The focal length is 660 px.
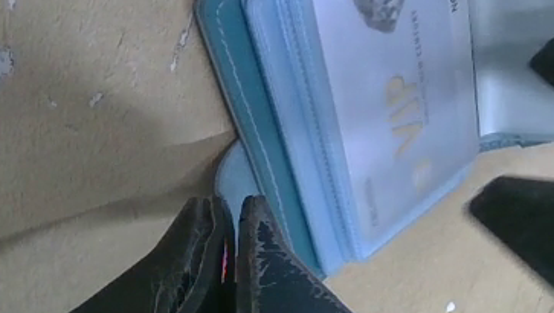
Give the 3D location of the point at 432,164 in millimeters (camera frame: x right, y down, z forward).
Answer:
(49, 2, 207)

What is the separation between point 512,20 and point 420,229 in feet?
0.276

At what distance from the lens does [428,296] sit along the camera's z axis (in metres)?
0.263

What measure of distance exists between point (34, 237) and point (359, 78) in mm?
89

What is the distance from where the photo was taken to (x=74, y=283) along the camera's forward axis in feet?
0.522

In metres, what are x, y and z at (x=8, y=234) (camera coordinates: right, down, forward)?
(-0.059, 0.017, 0.143)

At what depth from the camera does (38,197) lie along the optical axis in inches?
5.70

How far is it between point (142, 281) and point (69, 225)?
65mm

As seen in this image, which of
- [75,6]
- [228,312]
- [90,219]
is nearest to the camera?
[228,312]

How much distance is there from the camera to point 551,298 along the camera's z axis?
0.339 m

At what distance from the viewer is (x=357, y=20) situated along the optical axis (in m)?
0.165

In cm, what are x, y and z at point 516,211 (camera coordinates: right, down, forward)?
(4.9, 1.1, 13.6)

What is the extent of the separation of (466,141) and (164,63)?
0.110 meters

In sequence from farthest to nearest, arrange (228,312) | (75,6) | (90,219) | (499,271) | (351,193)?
(499,271) > (351,193) > (90,219) > (75,6) > (228,312)

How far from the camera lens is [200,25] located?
0.152 meters

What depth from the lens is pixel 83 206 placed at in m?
0.152

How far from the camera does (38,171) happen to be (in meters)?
0.142

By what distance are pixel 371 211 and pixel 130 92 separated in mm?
83

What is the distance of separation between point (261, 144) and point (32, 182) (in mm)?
56

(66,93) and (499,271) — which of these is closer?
(66,93)

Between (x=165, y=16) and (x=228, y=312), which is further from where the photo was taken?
(x=165, y=16)

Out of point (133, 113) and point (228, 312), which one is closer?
point (228, 312)

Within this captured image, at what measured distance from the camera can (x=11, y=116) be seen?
134mm
